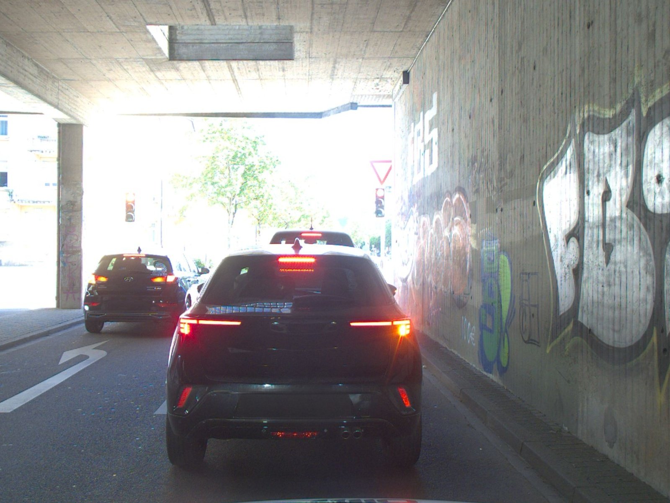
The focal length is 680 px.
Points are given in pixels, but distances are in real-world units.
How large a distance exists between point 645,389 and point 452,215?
18.8 ft

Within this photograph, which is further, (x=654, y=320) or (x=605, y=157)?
(x=605, y=157)

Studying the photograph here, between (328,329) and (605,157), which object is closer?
(328,329)

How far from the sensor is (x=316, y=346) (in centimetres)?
428

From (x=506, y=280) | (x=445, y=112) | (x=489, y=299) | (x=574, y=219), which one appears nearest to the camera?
(x=574, y=219)

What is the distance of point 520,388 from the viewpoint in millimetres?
6954

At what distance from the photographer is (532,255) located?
21.3ft

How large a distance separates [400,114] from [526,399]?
31.1 feet

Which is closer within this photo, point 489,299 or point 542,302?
point 542,302

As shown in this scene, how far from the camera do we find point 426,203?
1184 centimetres

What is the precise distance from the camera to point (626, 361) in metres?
4.66

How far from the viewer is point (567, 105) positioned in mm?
5683

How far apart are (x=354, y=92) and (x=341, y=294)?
1164 cm

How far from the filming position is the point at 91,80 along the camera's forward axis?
1374cm

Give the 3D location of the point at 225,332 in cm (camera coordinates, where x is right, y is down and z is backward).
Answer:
(-69, 49, -428)

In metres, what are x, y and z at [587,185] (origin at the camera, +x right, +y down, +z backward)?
(1.96, -0.49, -5.26)

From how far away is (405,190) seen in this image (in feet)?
47.1

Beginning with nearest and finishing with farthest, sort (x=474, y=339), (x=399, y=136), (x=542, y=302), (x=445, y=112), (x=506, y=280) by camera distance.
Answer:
(x=542, y=302) < (x=506, y=280) < (x=474, y=339) < (x=445, y=112) < (x=399, y=136)

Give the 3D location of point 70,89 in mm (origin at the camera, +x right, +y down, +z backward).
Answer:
(-5654, -3302, -14351)

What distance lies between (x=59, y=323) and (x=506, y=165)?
905cm

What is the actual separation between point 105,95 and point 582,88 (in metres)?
12.2

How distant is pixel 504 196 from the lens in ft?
24.2

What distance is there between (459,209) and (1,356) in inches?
261
